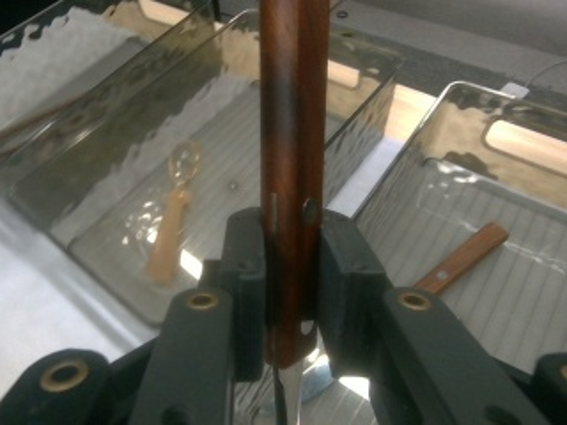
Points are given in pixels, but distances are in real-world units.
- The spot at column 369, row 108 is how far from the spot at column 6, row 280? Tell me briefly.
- I get 30.7 cm.
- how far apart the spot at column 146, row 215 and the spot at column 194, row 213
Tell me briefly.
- approx 4.1 cm
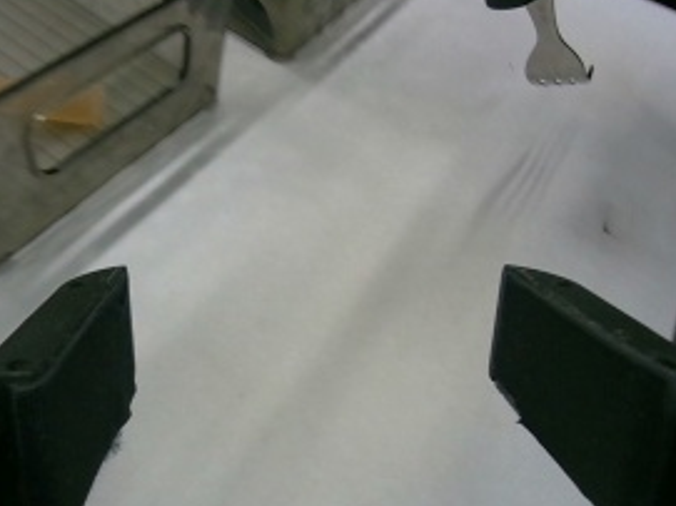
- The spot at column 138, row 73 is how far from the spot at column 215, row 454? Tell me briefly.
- I get 19.6 cm.
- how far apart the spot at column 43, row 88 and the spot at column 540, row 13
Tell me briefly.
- approx 16.3 cm
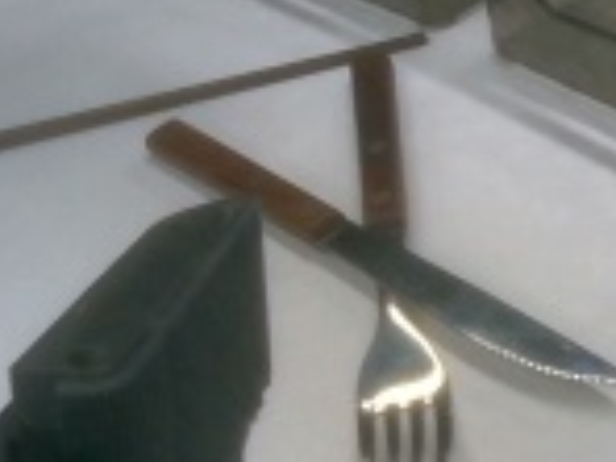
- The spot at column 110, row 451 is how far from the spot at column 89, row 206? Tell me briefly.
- I get 27.4 cm.
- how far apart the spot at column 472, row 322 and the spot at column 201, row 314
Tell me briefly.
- approx 16.6 cm
